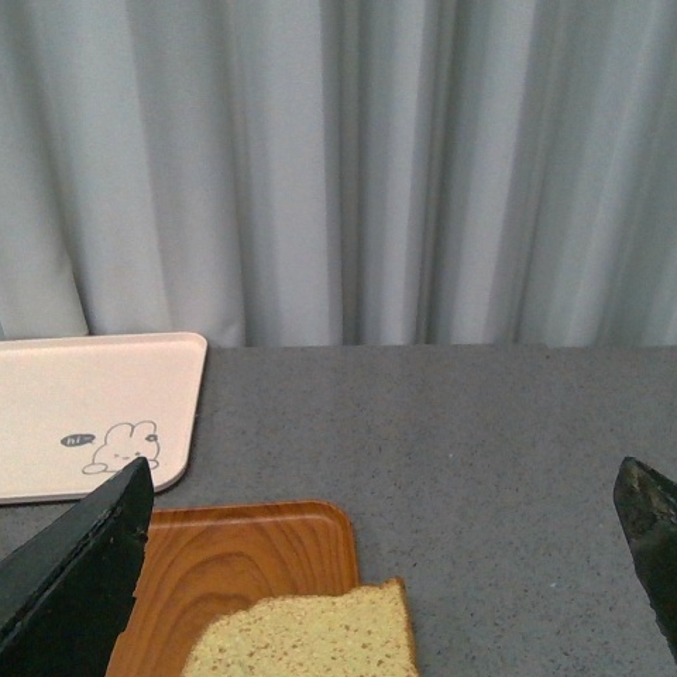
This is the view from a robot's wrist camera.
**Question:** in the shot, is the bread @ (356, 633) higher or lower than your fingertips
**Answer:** Lower.

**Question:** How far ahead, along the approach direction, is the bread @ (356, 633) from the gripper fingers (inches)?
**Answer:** ~5.3 in.

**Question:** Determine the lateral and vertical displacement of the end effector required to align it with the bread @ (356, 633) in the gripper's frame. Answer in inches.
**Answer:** 0.4 in right, 10.1 in down.

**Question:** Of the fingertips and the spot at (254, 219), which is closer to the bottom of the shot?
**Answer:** The fingertips.

